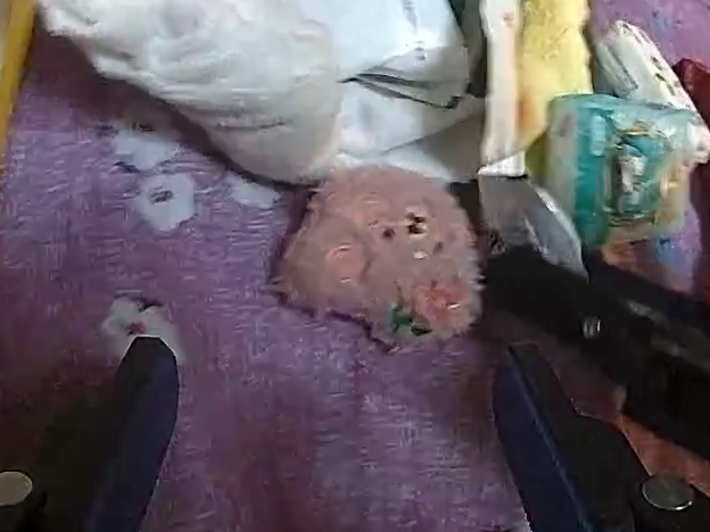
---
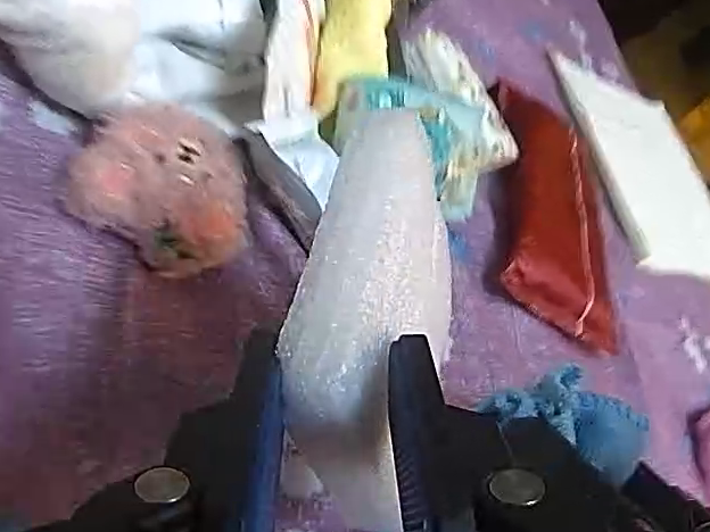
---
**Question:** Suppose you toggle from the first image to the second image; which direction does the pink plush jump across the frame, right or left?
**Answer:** left

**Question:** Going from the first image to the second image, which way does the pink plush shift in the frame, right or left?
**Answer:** left

